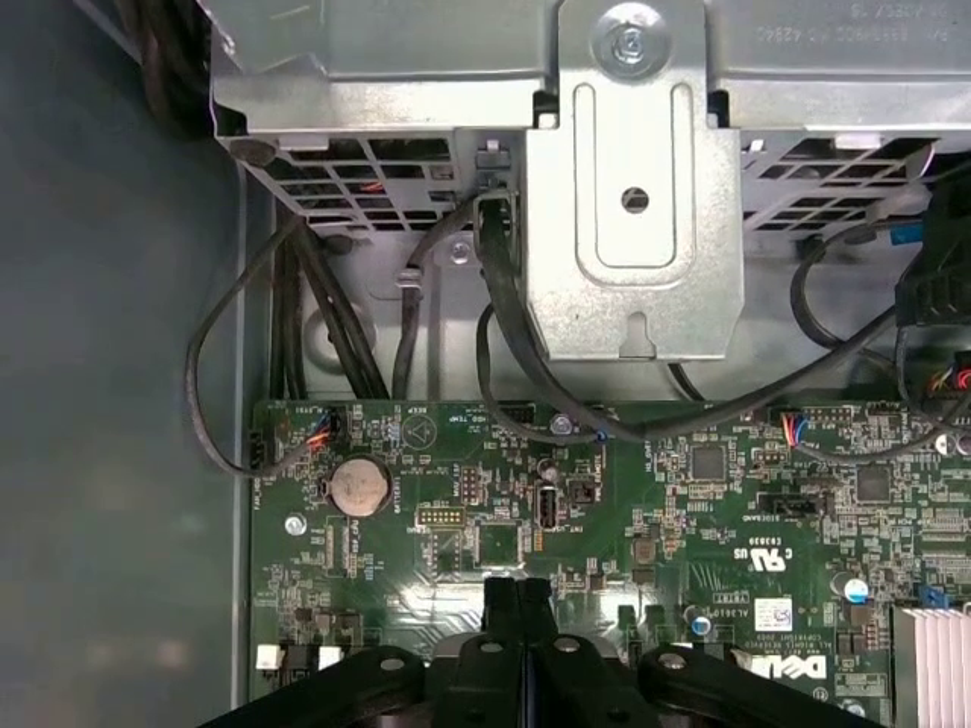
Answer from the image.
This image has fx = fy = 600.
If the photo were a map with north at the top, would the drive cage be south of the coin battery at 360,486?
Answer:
No.
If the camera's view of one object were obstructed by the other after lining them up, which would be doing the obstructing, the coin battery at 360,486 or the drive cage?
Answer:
The drive cage.
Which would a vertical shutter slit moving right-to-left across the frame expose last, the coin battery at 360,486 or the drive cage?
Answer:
The coin battery.
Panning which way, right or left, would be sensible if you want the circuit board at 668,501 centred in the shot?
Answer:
Right.
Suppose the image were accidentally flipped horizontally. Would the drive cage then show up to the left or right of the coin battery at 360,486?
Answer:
Left.
